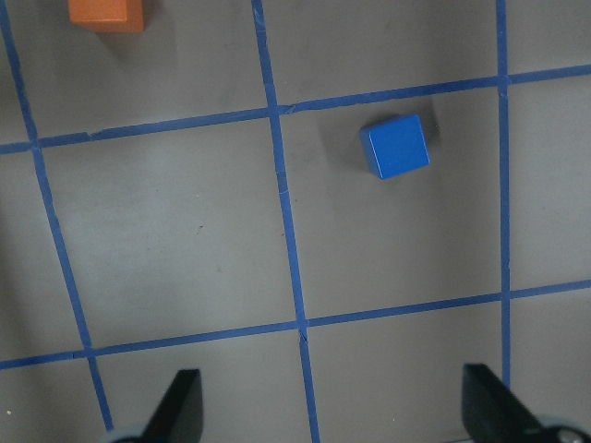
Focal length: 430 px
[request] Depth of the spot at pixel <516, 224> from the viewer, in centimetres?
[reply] Roughly 47.7 cm from the viewpoint.
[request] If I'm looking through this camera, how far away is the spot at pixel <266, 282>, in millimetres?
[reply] The depth is 481 mm.
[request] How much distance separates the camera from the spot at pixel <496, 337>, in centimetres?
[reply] 50.9 cm or so.
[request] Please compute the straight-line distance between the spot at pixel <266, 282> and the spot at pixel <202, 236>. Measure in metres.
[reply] Roughly 0.088 m.
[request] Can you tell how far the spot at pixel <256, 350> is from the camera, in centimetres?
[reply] That's 49.9 cm.
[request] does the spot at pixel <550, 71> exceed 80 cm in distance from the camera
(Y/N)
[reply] N
